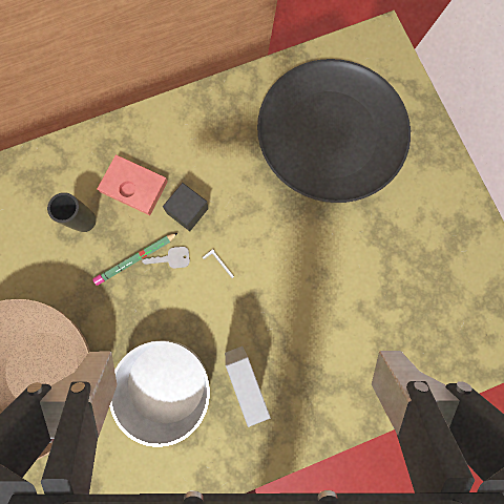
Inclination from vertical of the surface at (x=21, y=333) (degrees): 44
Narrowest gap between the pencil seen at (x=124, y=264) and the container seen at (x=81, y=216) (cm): 5.8
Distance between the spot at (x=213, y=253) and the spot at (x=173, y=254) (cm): 5.1
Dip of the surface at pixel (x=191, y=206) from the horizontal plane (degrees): 0
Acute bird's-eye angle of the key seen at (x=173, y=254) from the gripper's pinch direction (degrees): 6
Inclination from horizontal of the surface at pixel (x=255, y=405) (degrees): 0
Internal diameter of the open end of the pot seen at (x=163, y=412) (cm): 10.4
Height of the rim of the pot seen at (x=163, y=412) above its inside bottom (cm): 4.9
